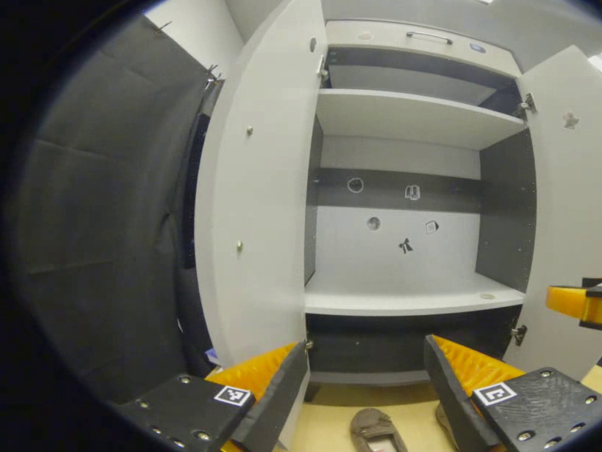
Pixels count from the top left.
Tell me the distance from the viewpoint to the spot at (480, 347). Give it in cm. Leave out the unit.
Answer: 37.7
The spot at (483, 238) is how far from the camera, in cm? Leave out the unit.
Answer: 48.9
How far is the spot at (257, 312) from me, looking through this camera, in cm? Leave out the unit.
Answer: 20.8
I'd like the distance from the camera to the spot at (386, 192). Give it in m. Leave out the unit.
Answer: 0.567
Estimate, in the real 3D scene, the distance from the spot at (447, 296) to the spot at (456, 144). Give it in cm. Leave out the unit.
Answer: 46.4
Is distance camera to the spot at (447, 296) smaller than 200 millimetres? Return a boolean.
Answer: False
